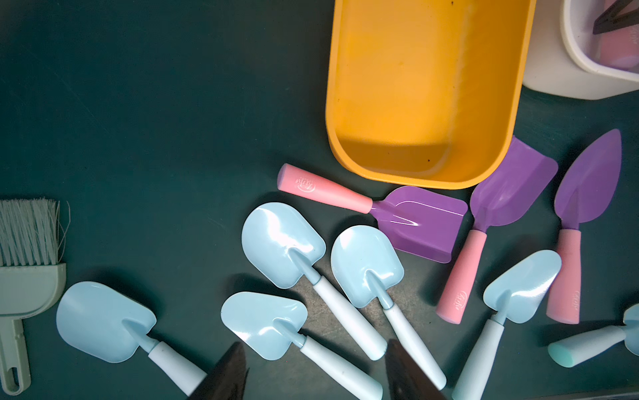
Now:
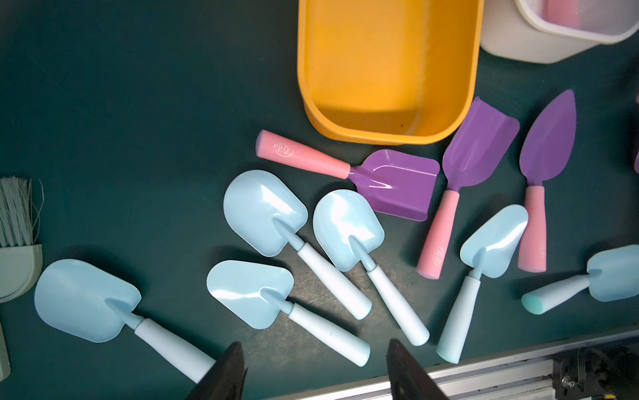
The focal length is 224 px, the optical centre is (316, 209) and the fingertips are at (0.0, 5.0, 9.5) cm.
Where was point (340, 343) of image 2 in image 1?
[352, 383]
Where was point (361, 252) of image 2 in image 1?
[379, 288]
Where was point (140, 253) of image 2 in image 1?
[157, 276]
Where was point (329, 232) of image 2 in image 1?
[347, 268]
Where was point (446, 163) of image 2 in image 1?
[474, 201]
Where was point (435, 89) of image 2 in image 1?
[468, 127]
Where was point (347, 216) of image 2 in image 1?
[366, 253]
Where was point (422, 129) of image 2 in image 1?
[451, 169]
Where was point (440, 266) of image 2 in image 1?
[462, 311]
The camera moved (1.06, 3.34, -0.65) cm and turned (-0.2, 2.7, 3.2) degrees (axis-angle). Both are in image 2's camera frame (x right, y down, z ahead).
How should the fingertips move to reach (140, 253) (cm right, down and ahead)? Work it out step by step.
Same point in image 1: (157, 276)
Lens distortion: small
Without the rotation = (157, 276) rotated by (0.2, -2.7, -3.2) degrees = (145, 287)
Parallax in y = 287 − 253 = 34 px
Pixels from centre = 287 − 209 = 78 px
Depth = (focal length × move down − pixels from centre × move ahead) ÷ parallax = (224 × 3.34 − 78 × (-0.65)) ÷ 34 = (748.16 − (-50.7)) ÷ 34 = 798.86 ÷ 34 = 23.5 cm
Right of the camera ≈ -18.5 cm
Down from the camera ≈ 4.3 cm
Offset = (right, down, depth) − fingertips = (-18.5, 4.3, 23.5) − (0.0, 5.0, 9.5) = (-18.5, -0.7, 14.0) cm
Between the fingers? no
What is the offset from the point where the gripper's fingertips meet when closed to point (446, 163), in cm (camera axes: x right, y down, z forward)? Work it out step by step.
Same point in image 1: (474, 201)
Lens distortion: small, but non-square pixels can throw off triangulation
Estimated depth ≈ 27.2 cm
Right of the camera ≈ 15.8 cm
Down from the camera ≈ -5.3 cm
Offset = (right, down, depth) − fingertips = (15.8, -5.3, 27.2) − (0.0, 5.0, 9.5) = (15.8, -10.3, 17.7) cm
Between the fingers? no
